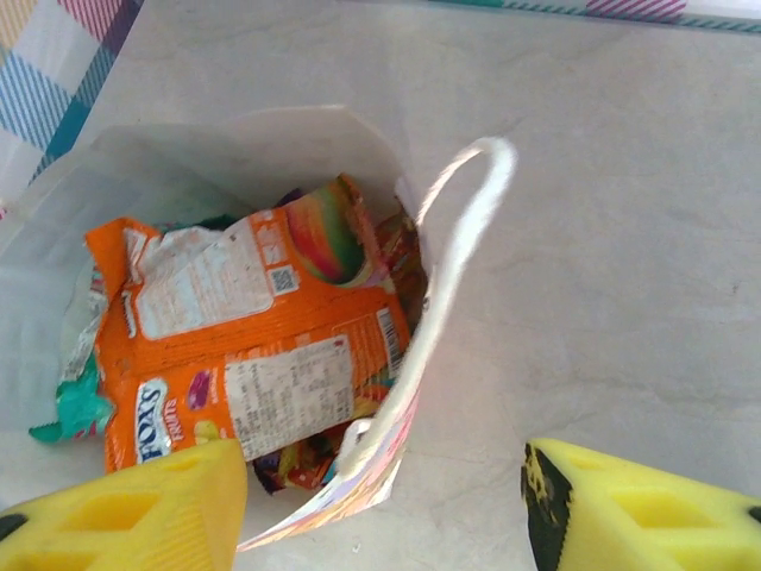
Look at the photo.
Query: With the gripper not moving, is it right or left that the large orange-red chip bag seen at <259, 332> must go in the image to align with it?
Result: right
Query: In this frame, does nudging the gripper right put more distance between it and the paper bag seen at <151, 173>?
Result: yep
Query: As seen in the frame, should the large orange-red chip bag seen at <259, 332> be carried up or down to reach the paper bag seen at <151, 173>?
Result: up
